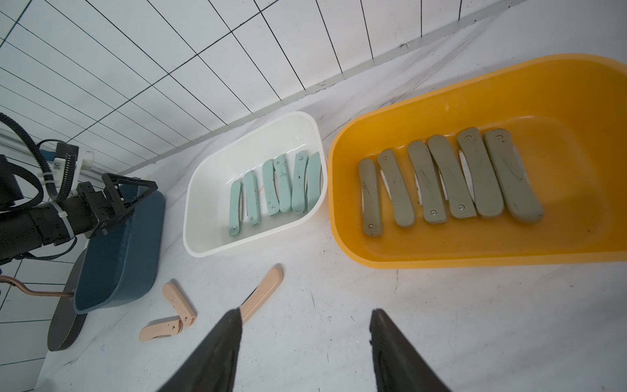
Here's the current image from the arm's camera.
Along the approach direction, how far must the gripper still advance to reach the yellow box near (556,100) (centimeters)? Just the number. 16.6
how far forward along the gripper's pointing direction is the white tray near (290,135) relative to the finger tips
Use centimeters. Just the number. 29.0
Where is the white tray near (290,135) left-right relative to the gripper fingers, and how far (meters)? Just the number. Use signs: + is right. -0.027
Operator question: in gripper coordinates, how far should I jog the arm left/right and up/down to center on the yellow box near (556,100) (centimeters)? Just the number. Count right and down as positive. 23.9, -7.1
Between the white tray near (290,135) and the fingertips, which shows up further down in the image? the fingertips
